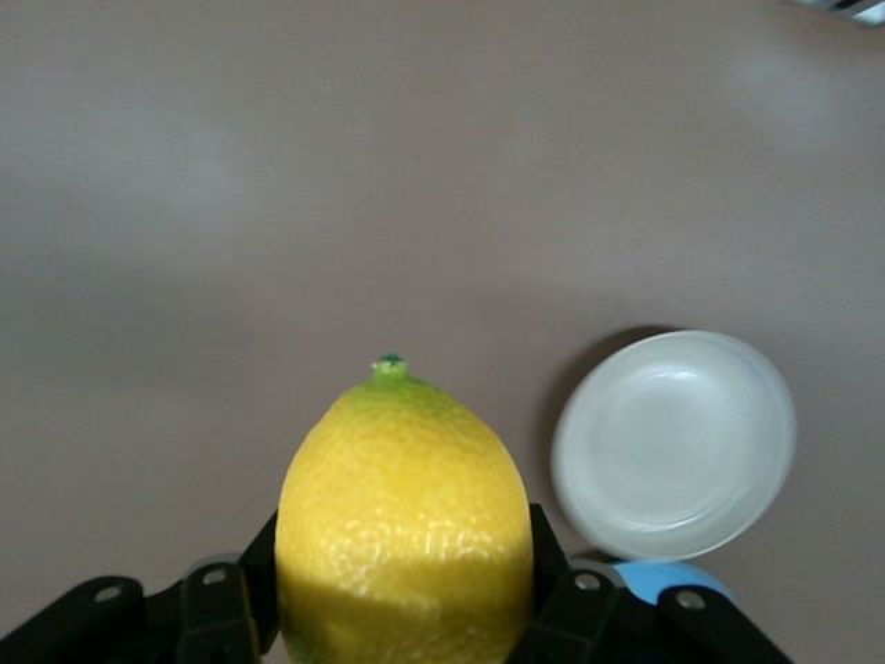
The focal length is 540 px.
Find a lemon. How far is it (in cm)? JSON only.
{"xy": [404, 526], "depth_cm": 10.7}
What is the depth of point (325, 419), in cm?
13.1
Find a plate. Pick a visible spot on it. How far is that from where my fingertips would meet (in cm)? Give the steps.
Where the fingertips would meet: pixel (413, 540), depth: about 16.4 cm
Plate: pixel (674, 441), depth: about 44.8 cm
Ahead = object depth - fingertip depth = 44.8 - 16.4 = 28.4 cm
Right of the fingertips: about 20.1 cm
Down from the fingertips: about 2.5 cm
Total distance = sqrt(ahead^2 + right^2 + down^2) = sqrt(28.4^2 + 20.1^2 + 2.5^2) = 34.9 cm
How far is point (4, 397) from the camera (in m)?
0.406
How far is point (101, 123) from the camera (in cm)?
37.9
